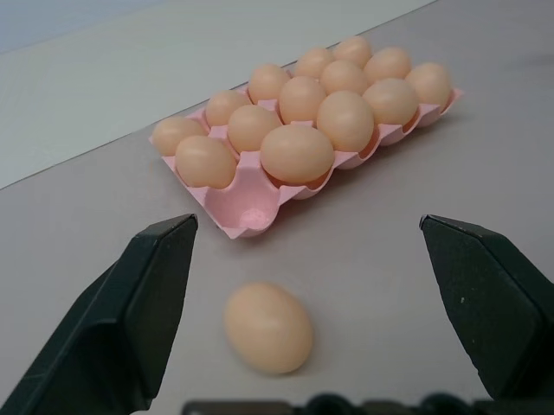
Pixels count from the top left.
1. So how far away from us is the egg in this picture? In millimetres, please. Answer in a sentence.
The photo places the egg at a depth of 154 mm.
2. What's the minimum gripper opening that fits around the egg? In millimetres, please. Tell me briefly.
The egg is approximately 38 mm in width.
